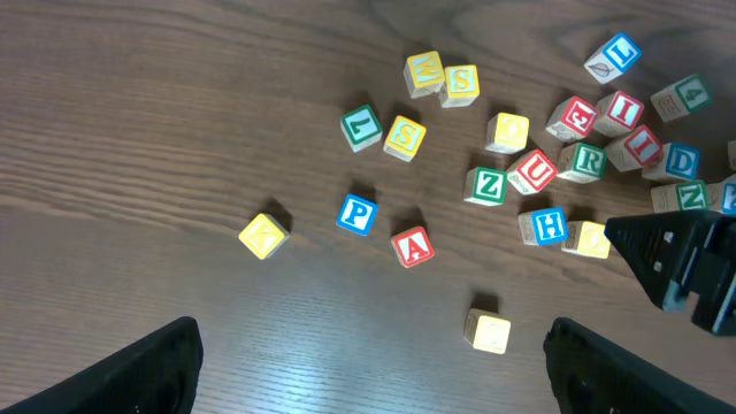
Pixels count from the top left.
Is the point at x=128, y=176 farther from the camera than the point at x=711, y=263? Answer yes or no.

yes

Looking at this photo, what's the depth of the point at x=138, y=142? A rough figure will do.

It's about 36 cm away.

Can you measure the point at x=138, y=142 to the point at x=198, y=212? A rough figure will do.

~9 cm

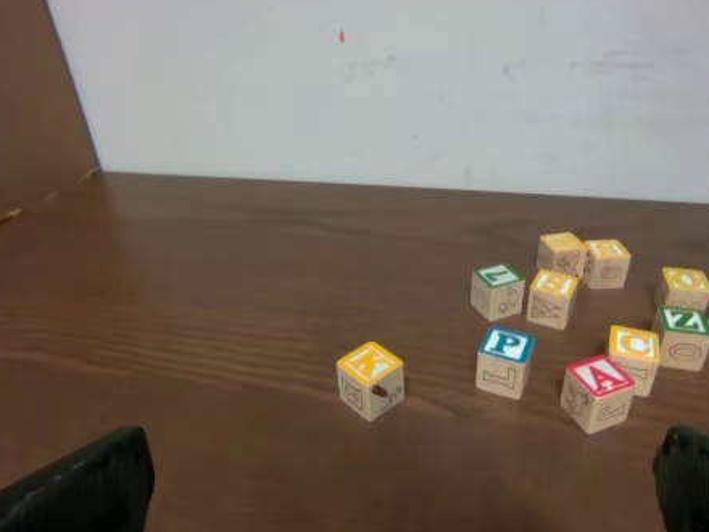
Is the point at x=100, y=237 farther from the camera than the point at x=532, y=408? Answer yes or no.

yes

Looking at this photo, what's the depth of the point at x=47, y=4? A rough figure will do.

It's about 64 cm away.

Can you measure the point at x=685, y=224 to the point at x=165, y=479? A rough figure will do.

~51 cm

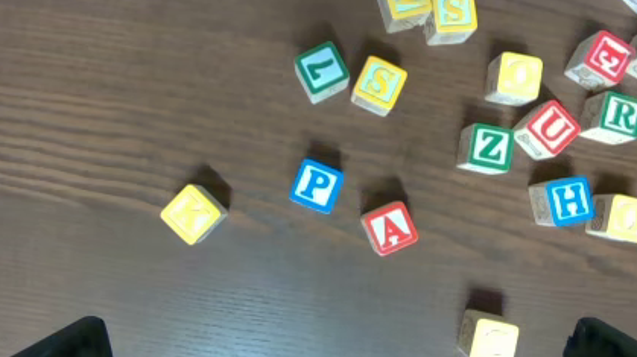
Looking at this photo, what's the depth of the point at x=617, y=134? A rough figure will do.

It's about 34 cm away.

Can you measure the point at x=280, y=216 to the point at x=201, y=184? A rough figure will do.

~6 cm

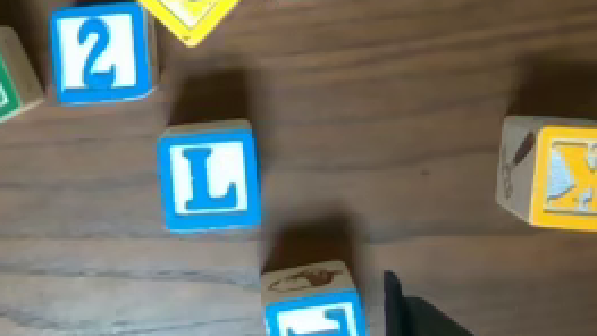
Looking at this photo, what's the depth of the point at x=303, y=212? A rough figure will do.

It's about 26 cm away.

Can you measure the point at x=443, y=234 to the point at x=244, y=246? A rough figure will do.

~7 cm

